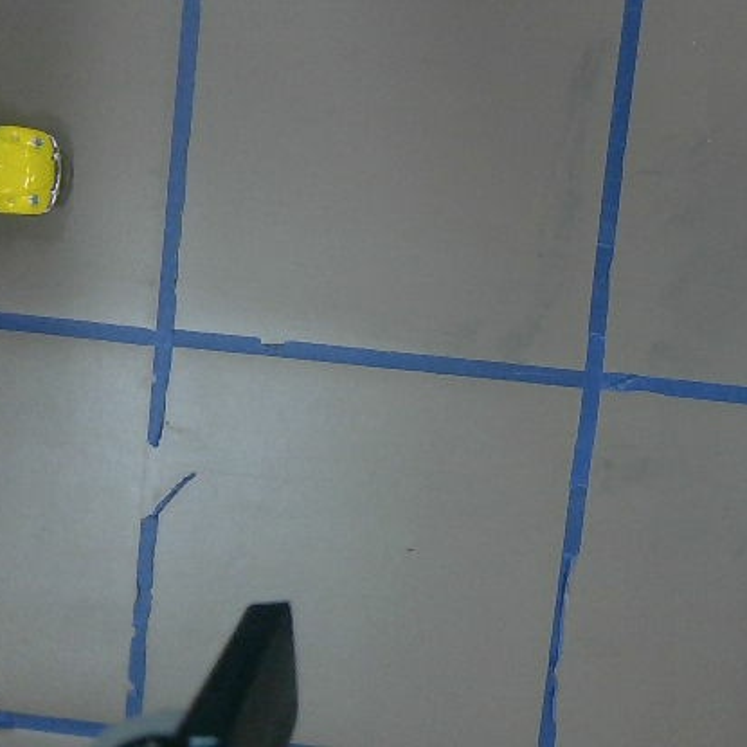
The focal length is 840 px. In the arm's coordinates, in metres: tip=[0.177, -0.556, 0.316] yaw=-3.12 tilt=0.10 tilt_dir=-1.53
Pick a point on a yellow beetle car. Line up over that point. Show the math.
Yellow beetle car: pixel (2, 170)
Going straight down, the gripper lands at: (506, 410)
Error right in the picture ≈ -0.265 m
Error up in the picture ≈ 0.141 m
Picture right, in the arm's axes = (cos(yaw), sin(yaw)) = (cos(-3.12), sin(-3.12)) = (-1.000, -0.022)
Picture up, in the arm's axes = (-sin(yaw), cos(yaw)) = (0.022, -1.000)
Move = error right * picture right + error up * picture up = -0.265 * (-1.000, -0.022) + 0.141 * (0.022, -1.000) = (0.268, -0.135) m
New position = tip + move = (0.177, -0.556) + (0.268, -0.135) = (0.445, -0.691) m
Length of the move = sqrt(0.268^2 + (-0.135)^2) = 0.300 m
Already lined up (within 0.02 m)? 0.300 >= 0.02, so no
